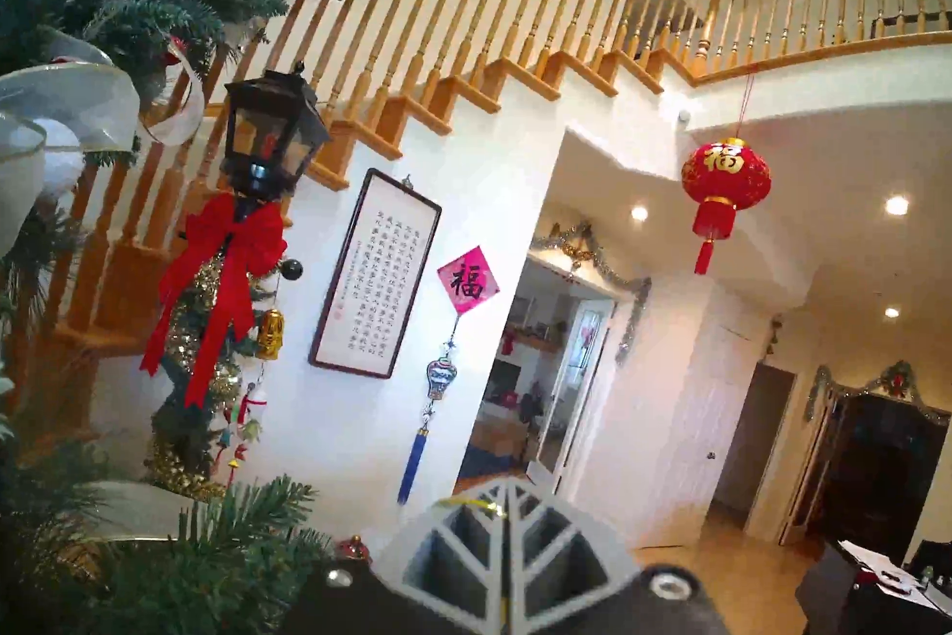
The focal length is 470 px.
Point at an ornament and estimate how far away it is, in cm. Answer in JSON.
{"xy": [725, 175], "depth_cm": 193.8}
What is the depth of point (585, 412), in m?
4.275
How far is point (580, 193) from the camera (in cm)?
298.7
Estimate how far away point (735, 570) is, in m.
3.954
